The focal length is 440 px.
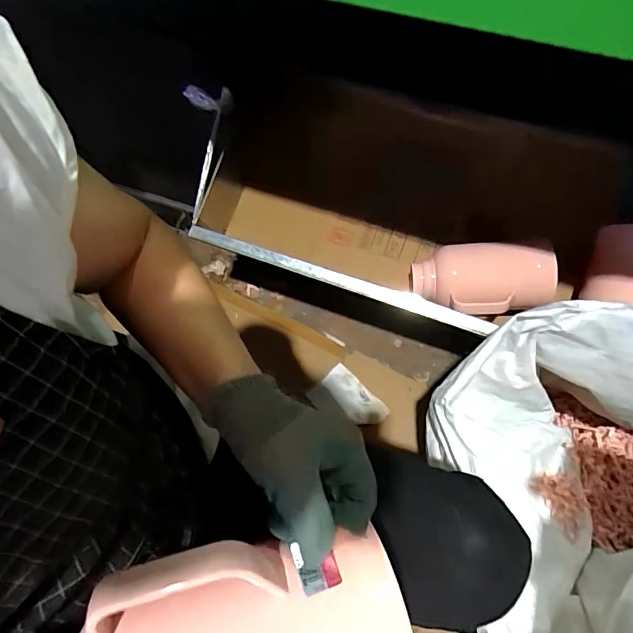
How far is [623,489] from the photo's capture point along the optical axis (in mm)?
773

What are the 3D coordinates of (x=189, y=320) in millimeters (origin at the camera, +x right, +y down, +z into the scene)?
(-98, 3, 341)

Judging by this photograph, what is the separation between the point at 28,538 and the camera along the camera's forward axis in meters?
0.256

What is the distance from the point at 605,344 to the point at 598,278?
21.9 cm

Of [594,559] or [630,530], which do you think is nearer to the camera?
[594,559]

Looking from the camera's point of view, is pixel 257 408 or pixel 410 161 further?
pixel 410 161

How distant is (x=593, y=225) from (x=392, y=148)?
0.380 meters

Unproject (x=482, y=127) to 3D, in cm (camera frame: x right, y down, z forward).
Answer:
(27.7, -31.5, 73.1)

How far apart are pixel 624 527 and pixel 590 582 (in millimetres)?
159

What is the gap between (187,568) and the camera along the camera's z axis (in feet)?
0.846

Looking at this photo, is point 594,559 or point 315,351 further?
point 315,351

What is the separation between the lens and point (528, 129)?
2.288 feet

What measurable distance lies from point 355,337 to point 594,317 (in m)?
0.469

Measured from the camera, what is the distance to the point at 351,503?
303 mm

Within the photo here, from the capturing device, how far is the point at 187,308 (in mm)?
347

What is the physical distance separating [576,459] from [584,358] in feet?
0.626

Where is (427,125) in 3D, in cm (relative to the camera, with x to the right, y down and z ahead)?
(19.3, -33.1, 76.4)

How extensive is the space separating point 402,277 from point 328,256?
15.5 cm

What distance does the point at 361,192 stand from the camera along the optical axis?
3.110ft

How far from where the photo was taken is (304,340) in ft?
3.157

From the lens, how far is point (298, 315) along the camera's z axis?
3.260 ft

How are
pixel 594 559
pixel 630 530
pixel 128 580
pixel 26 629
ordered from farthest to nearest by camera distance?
pixel 630 530
pixel 594 559
pixel 26 629
pixel 128 580

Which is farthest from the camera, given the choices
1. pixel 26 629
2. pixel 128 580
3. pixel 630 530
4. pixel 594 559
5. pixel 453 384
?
pixel 630 530
